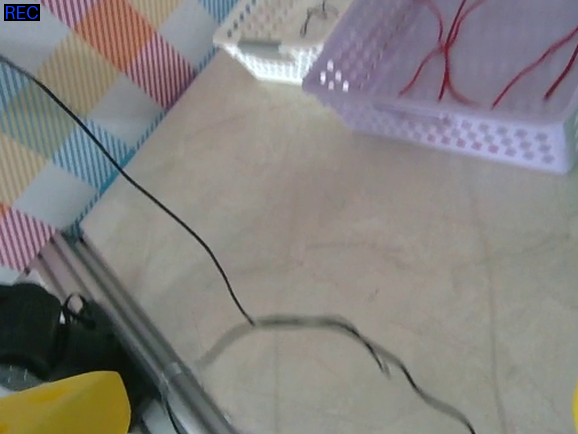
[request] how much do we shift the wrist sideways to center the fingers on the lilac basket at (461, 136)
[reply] 97 millimetres right or so.
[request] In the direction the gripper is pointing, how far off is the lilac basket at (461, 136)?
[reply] 300 millimetres.
